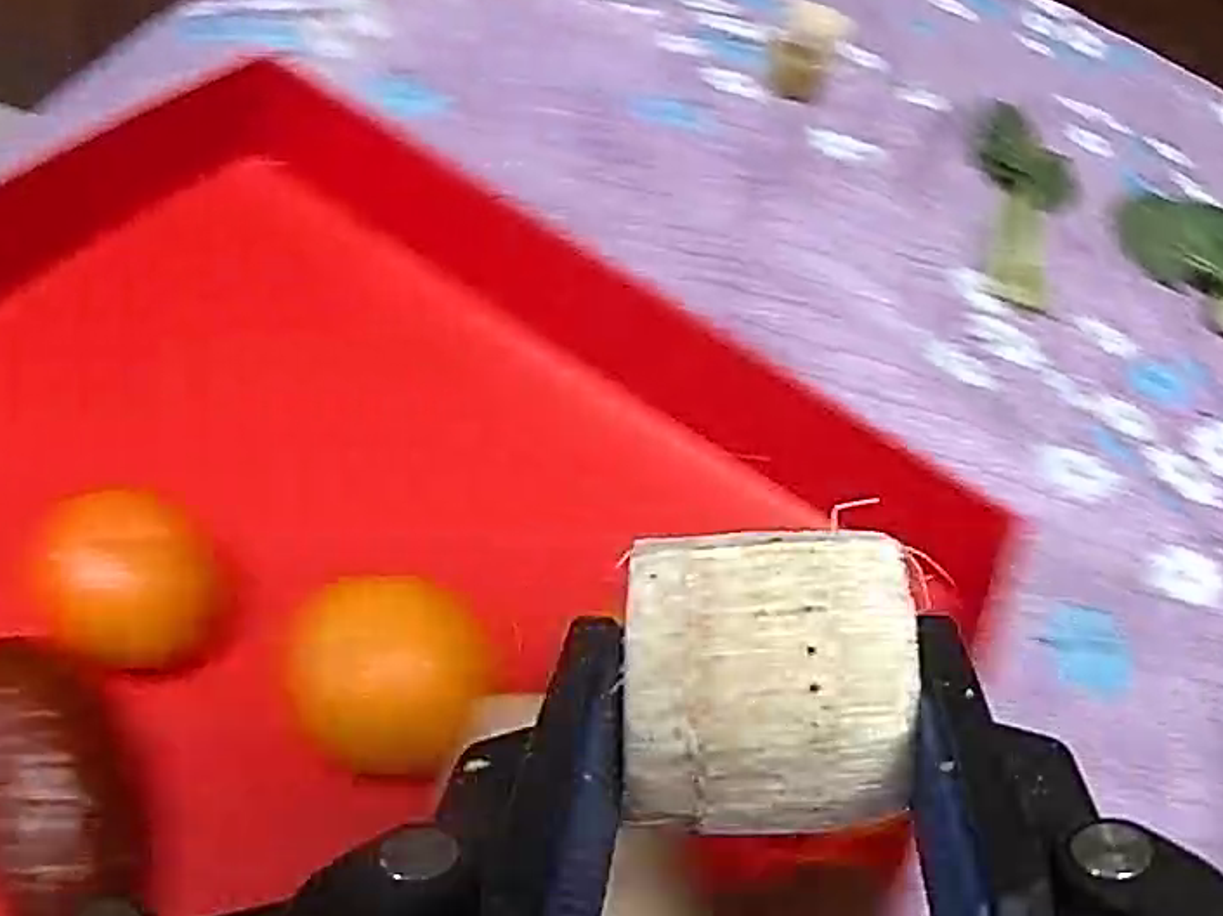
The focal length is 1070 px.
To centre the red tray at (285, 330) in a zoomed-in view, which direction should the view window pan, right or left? left
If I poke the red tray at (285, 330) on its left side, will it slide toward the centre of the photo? yes
